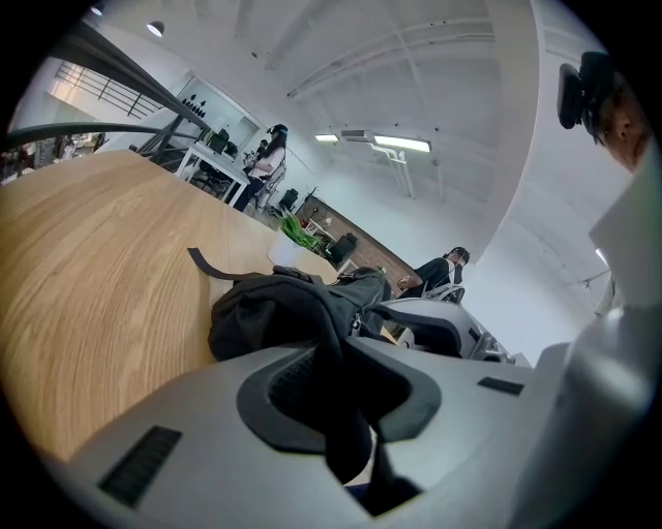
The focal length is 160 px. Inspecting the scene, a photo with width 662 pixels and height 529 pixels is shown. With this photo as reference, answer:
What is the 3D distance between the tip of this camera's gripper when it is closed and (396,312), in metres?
0.054

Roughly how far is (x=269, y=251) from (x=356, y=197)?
420.0 centimetres

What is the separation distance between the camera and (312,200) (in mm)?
5010

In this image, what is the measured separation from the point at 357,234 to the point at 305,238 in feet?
11.585

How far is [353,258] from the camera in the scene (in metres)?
3.735

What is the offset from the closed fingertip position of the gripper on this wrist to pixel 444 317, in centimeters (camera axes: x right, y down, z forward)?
(9.5, -0.3, 1.1)

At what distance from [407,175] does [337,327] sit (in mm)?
3533

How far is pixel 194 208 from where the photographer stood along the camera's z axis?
354 mm

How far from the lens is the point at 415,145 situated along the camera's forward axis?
1.968 meters

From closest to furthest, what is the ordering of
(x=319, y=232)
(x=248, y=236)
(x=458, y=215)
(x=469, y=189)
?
(x=248, y=236)
(x=469, y=189)
(x=458, y=215)
(x=319, y=232)

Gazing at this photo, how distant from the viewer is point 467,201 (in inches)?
96.36

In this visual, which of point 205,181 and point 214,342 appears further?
point 205,181

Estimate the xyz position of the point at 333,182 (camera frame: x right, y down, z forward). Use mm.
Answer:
(50, -2686, 4851)

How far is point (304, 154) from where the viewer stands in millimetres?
4830

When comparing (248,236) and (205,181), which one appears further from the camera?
(205,181)

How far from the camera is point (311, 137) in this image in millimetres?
4596

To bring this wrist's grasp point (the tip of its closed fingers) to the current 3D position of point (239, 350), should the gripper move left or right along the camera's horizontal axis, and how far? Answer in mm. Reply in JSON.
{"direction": "left", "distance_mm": 95}

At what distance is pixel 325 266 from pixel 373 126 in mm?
3800

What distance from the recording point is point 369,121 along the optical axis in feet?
9.076

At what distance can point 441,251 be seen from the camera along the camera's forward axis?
2.667 m

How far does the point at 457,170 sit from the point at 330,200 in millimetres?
3455

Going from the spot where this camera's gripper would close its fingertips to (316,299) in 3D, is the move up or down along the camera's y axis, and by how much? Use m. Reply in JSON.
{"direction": "up", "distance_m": 0.027}

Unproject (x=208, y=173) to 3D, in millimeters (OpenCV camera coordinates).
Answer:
(-2303, -1683, 2225)

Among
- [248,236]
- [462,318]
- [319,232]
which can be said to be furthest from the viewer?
[319,232]

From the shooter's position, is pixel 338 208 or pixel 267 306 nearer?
pixel 267 306

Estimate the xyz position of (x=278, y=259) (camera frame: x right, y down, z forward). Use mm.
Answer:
(-163, -10, 465)

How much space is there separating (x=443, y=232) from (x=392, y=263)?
1.224 m
